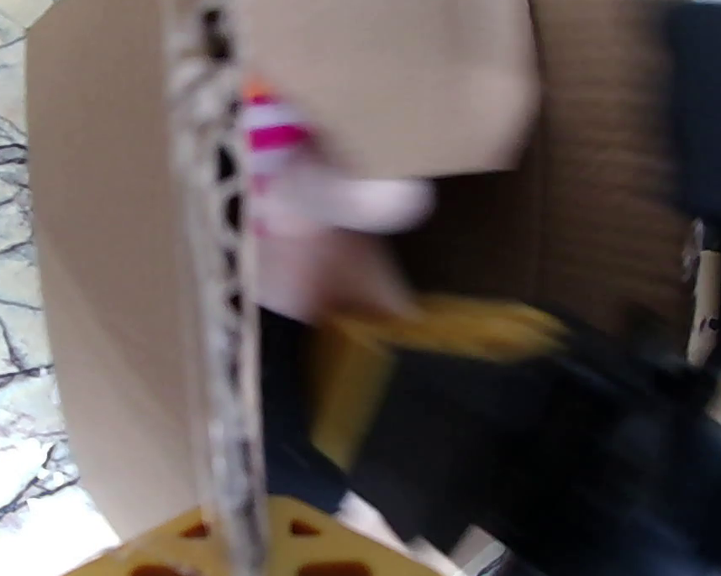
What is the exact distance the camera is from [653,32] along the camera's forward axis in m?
0.140

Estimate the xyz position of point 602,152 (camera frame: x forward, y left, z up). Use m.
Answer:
(0.164, -0.080, 0.041)

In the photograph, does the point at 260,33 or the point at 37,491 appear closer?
the point at 260,33

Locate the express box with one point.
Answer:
(348, 41)

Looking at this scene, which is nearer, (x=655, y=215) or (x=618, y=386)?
(x=618, y=386)

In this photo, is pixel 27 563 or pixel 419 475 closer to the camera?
pixel 419 475

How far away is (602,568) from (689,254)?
4.02 inches

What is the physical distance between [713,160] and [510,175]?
111mm

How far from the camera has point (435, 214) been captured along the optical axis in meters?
0.222

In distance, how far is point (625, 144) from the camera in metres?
0.158

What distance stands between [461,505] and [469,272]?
0.370ft

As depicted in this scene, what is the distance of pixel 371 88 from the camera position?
0.113 meters

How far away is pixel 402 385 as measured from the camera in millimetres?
120

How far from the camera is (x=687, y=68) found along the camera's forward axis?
84 mm

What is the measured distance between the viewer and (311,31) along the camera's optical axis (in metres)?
0.100

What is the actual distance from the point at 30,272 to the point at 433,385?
245 millimetres

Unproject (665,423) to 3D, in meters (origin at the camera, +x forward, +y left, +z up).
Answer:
(0.099, -0.065, -0.029)

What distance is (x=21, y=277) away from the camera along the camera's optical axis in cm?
26.3
